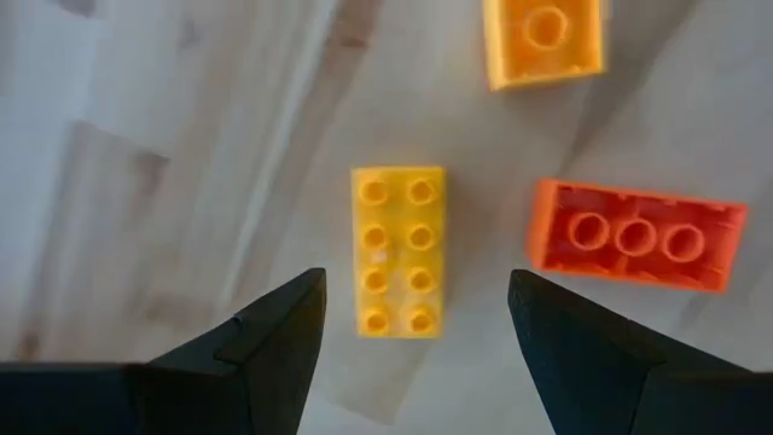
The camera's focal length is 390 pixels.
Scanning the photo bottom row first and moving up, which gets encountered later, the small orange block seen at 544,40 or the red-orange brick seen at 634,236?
the small orange block
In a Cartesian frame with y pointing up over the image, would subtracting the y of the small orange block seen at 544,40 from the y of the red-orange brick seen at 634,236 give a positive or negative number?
negative
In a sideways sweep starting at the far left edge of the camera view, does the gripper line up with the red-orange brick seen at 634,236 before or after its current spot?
after
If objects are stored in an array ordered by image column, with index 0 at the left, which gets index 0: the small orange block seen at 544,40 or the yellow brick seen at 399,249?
the yellow brick
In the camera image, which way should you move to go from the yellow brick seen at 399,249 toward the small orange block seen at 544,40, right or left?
right
